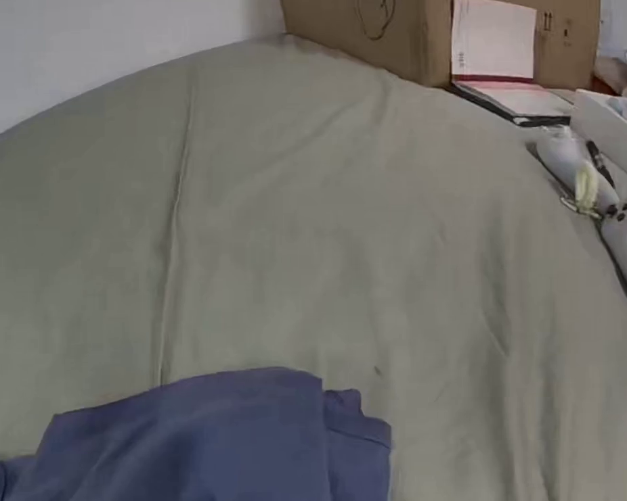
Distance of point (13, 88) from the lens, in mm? Its depth is about 762 mm.
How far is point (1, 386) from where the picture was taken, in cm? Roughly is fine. Its depth is about 21 cm.
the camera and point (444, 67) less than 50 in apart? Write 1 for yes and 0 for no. 1
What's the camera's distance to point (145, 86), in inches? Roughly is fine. Depth: 29 in.
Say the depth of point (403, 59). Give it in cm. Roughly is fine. Estimated at 64 cm.
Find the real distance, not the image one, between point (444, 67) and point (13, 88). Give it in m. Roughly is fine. Best guess: 0.98 m.
